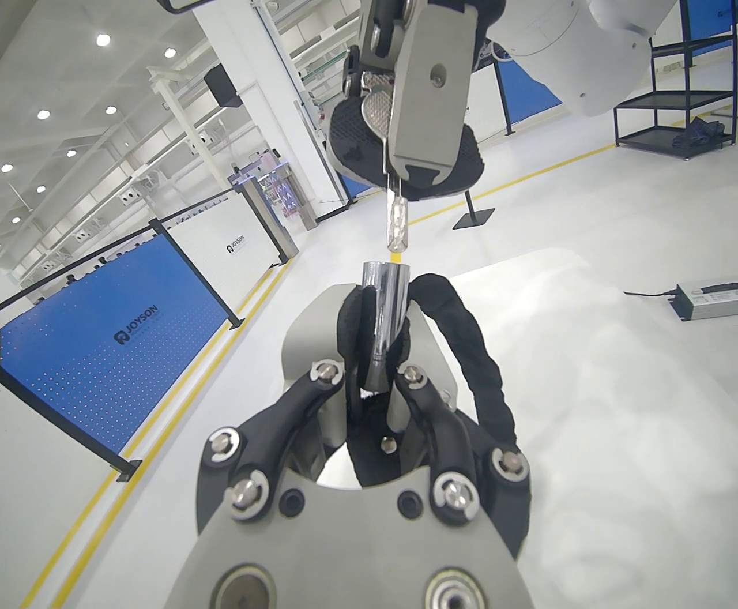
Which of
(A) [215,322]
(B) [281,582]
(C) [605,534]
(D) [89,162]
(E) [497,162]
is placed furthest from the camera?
(D) [89,162]

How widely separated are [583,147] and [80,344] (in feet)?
14.456

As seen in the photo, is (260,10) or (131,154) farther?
(131,154)

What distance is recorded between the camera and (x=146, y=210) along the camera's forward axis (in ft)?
15.942

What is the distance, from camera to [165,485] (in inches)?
54.57

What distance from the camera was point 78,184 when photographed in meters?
4.430

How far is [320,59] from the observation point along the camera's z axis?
4.838 metres

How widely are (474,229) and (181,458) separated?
2.546 meters

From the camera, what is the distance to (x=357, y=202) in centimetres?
507.3

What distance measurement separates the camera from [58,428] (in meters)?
1.393

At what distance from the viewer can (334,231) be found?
4.218 m

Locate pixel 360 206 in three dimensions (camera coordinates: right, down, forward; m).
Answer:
(0.132, -1.791, 4.778)

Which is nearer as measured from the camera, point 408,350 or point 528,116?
point 408,350

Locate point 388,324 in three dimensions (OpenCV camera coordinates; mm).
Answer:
(13, 6, 102)

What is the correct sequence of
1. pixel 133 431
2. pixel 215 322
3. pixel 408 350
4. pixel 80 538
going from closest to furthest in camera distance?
pixel 408 350, pixel 80 538, pixel 133 431, pixel 215 322

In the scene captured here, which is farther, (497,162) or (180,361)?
(497,162)

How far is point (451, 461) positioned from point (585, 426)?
0.322m

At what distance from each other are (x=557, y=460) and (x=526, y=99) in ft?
18.256

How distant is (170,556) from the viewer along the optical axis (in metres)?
1.028

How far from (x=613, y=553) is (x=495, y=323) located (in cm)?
31.4

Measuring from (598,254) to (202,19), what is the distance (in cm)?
551.4

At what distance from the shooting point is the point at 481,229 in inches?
84.56

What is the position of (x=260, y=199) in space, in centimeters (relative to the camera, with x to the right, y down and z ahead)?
(-124.5, -148.0, 369.5)
